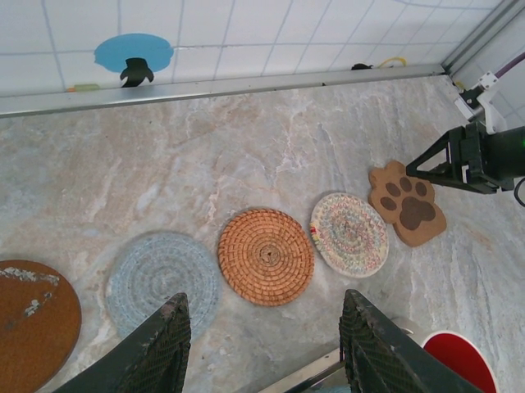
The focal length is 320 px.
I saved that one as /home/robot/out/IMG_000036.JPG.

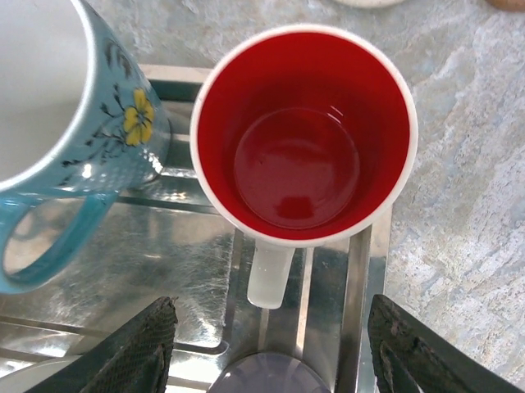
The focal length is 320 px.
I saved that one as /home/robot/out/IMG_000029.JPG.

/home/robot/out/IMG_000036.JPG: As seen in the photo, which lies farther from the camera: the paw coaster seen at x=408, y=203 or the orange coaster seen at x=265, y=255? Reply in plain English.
The paw coaster, it's more distant.
